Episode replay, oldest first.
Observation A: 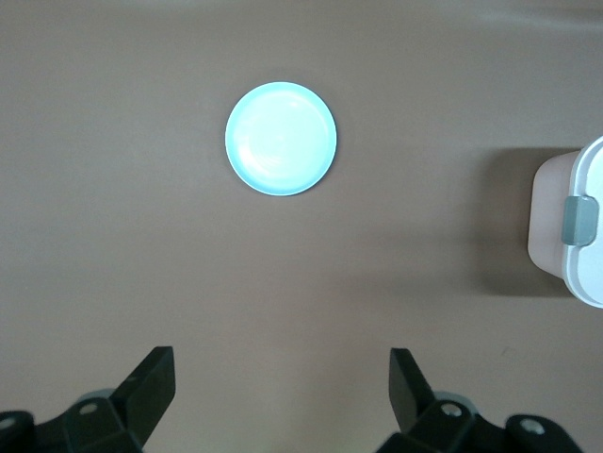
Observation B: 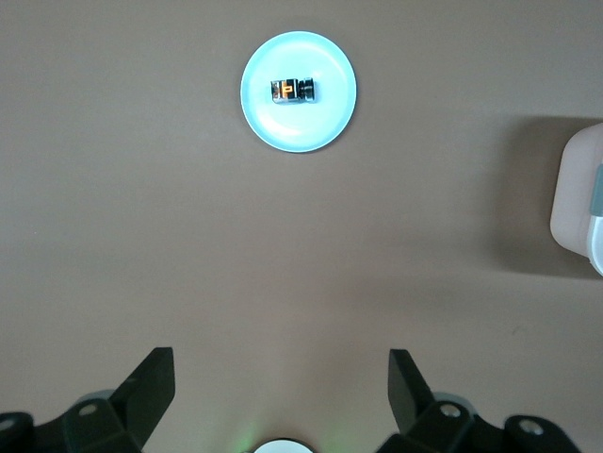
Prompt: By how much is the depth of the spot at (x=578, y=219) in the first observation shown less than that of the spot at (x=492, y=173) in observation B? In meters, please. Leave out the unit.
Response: 0.123

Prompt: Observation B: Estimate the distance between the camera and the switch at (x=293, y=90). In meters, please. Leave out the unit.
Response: 0.564

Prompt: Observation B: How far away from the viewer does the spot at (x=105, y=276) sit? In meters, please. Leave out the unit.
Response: 0.672

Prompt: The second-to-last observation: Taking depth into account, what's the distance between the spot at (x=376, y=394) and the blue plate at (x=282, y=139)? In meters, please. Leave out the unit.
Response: 0.493

